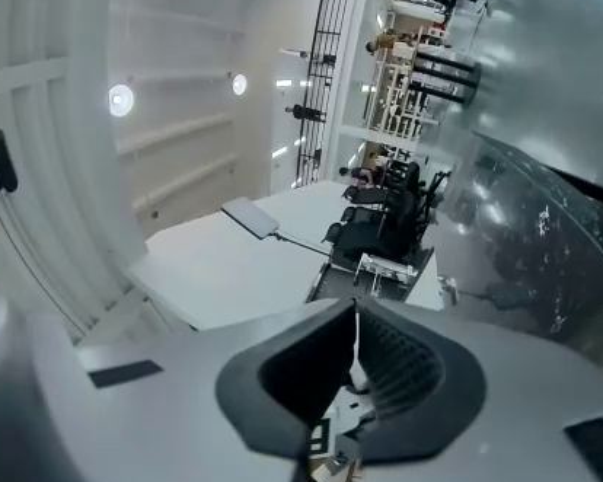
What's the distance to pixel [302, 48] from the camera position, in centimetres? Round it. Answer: 442
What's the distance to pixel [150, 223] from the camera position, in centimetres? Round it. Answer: 521
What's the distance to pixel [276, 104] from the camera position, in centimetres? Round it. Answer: 549
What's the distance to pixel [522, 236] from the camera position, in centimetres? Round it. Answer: 18
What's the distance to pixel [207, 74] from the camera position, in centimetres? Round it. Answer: 454
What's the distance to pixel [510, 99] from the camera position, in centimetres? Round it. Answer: 96
